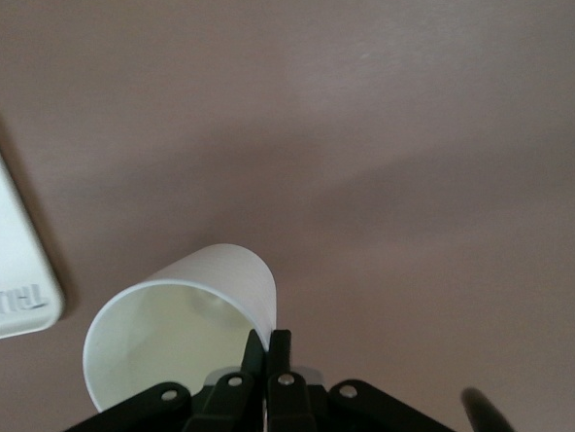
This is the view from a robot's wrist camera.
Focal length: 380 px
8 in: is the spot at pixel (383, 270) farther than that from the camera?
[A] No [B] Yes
[B]
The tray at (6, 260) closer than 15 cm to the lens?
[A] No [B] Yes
[A]
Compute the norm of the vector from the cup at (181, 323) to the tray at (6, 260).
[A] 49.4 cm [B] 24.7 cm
[B]
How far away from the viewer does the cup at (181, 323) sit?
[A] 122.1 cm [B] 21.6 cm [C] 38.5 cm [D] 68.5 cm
[B]
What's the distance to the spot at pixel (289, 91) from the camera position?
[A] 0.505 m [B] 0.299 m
[B]
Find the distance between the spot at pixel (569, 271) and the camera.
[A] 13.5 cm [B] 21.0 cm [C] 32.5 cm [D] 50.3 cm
[C]
